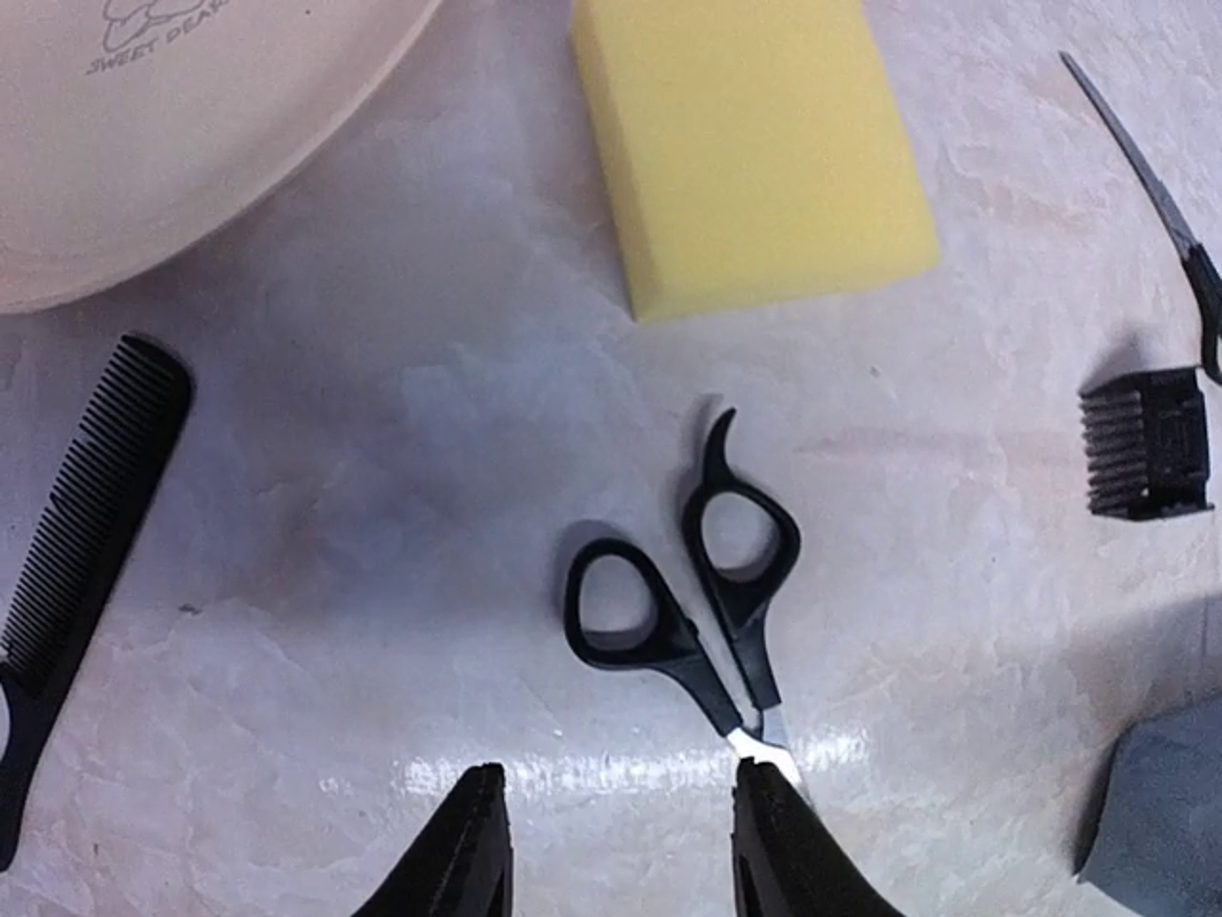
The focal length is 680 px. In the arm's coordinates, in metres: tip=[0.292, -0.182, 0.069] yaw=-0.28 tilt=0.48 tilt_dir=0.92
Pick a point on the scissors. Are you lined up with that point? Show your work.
Scissors: at (669, 648)
Going straight down, the gripper lands at: (570, 669)
Error right in the image ≈ 0.024 m
Error up in the image ≈ 0.004 m
Image right, in the arm's axes = (cos(yaw), sin(yaw)) = (cos(-0.28), sin(-0.28)) = (0.961, -0.276)
Image up, in the arm's axes = (-sin(yaw), cos(yaw)) = (0.276, 0.961)
Move = error right × image right + error up × image up = 0.024 × (0.961, -0.276) + 0.004 × (0.276, 0.961) = (0.024, -0.003) m
Target = tip + move = (0.292, -0.182) + (0.024, -0.003) = (0.316, -0.185) m
Distance to move = √(0.024² + (-0.003)²) = 0.024 m
Lined up (within 0.02 m)? 0.024 ≥ 0.02, so no
